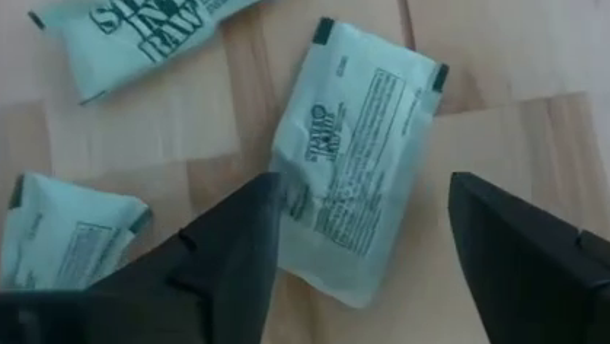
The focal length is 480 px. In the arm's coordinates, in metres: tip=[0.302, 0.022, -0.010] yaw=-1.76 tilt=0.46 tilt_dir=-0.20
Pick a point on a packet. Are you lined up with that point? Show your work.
Packet: pixel (351, 134)
Going straight down, the gripper lands at: (376, 198)
Offset right in the picture: about -0.006 m
Offset up in the picture: about 0.015 m
Picture right, in the arm's axes = (cos(yaw), sin(yaw)) = (cos(-1.76), sin(-1.76)) = (-0.188, -0.982)
Picture up, in the arm's axes = (-sin(yaw), cos(yaw)) = (0.982, -0.188)
Move = offset right * picture right + offset up * picture up = -0.006 * (-0.188, -0.982) + 0.015 * (0.982, -0.188) = (0.016, 0.003) m
Target = tip + move = (0.302, 0.022) + (0.016, 0.003) = (0.318, 0.025) m
Distance to move = sqrt(0.016^2 + 0.003^2) = 0.016 m
Lined up (within 0.02 m)? 0.016 < 0.02, so yes
